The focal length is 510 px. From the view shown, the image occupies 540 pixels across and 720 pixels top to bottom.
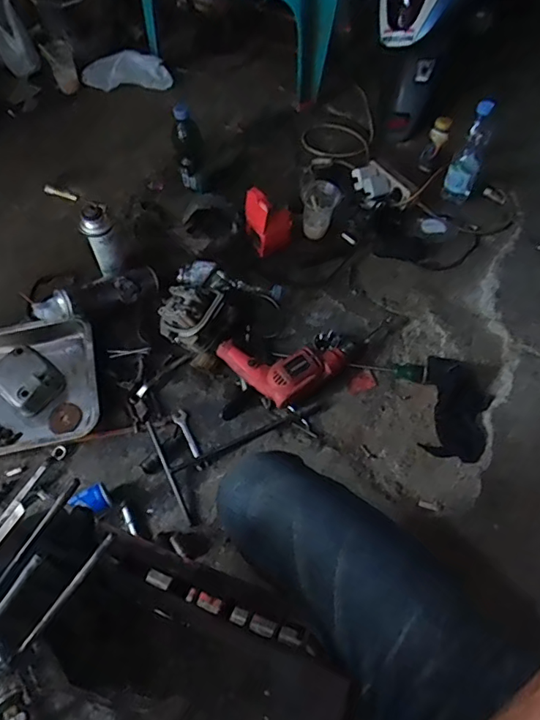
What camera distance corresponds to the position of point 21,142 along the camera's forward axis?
4.383ft

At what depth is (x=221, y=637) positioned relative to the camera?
52.4 cm

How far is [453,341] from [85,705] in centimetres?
86.6

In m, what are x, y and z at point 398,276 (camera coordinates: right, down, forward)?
(0.282, -0.184, 1.123)

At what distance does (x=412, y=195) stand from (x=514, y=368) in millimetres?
481

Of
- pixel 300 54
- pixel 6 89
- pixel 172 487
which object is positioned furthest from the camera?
pixel 6 89

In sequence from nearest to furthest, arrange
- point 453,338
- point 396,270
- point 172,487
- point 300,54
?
point 172,487
point 453,338
point 396,270
point 300,54

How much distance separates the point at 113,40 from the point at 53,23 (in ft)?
0.757

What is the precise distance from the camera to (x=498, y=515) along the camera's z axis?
0.840 metres

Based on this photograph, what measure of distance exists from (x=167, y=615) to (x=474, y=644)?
31.2 cm

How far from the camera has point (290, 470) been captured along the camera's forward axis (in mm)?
599

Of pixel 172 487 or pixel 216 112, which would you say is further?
pixel 216 112

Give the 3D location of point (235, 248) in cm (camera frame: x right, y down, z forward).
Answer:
(-7.5, -24.0, 110.0)

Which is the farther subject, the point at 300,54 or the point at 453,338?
the point at 300,54

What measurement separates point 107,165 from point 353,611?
118.4cm

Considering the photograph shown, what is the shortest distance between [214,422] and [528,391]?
1.929 feet

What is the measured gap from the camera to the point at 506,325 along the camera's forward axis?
1.028 metres

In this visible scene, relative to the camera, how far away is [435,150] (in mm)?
1255

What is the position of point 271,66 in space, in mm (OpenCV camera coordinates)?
(5, -819, 1426)

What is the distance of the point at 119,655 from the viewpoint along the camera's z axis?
1.650 ft

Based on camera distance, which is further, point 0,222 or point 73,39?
point 73,39

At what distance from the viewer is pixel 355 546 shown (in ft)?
1.789

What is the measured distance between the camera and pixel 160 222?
3.684 ft
